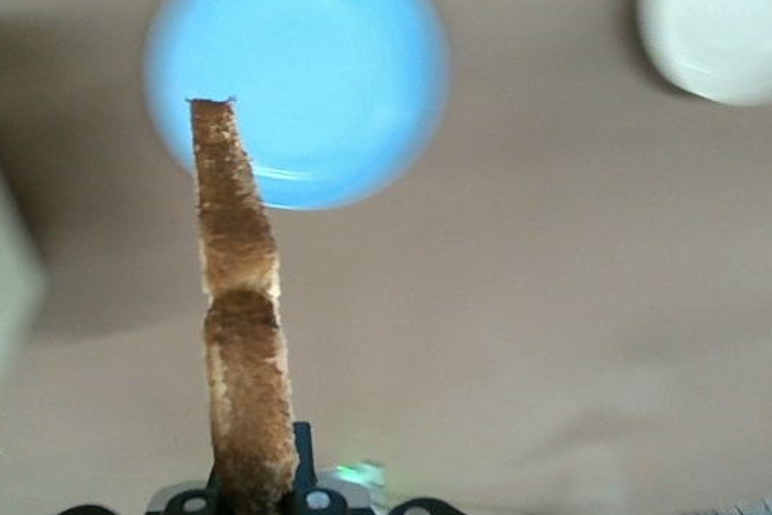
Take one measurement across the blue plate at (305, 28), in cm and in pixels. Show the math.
Physical size ≈ 22.5 cm
Edge pixels: (164, 6), (432, 130)
Apparent size = √((432 - 164)² + (130 - 6)²) = 295 px
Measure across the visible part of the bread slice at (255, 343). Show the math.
Physical size ≈ 1.6 cm
Edge pixels: (207, 349), (284, 341)
Apparent size = √((284 - 207)² + (349 - 341)²) = 77 px
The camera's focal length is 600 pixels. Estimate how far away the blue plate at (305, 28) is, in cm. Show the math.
Depth = focal length × physical size / apparent size = 600 × 22.5 / 295 = 45.8 cm
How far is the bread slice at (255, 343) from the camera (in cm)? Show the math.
Depth = focal length × physical size / apparent size = 600 × 1.6 / 77 = 12.5 cm
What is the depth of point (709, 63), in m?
0.469
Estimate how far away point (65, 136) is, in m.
0.445
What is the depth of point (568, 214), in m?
0.546
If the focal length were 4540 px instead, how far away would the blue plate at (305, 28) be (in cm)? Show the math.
Depth = focal length × physical size / apparent size = 4540 × 22.5 / 295 = 346.3 cm
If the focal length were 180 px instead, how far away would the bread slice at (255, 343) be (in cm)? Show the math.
Depth = focal length × physical size / apparent size = 180 × 1.6 / 77 = 3.7 cm
